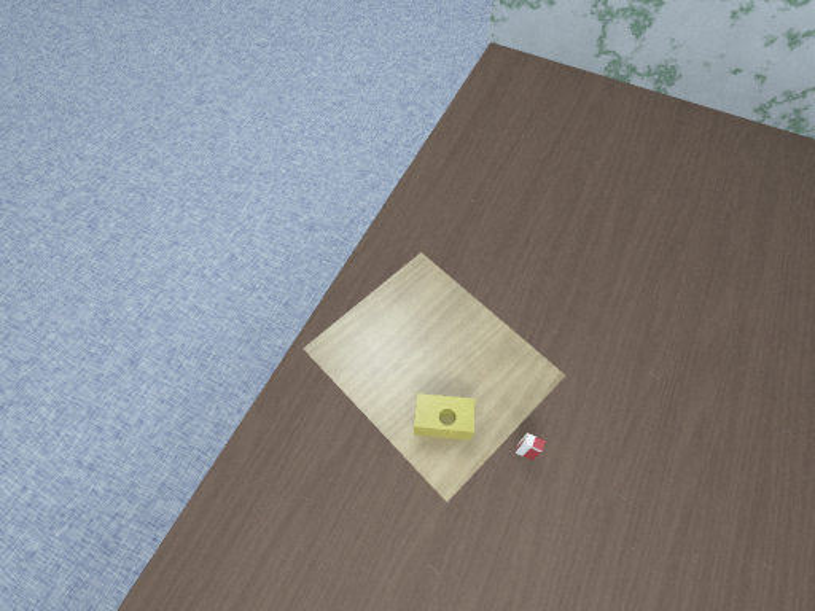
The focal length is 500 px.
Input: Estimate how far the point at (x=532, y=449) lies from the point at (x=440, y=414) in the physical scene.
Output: 14 centimeters
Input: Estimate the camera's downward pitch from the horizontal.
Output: 62 deg
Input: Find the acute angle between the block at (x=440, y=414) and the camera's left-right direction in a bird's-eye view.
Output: 5 deg
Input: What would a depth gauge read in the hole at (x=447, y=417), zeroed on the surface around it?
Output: 2 centimeters
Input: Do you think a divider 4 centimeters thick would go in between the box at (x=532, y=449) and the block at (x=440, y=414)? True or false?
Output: true
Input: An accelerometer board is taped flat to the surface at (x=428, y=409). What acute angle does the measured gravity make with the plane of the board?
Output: 90 deg
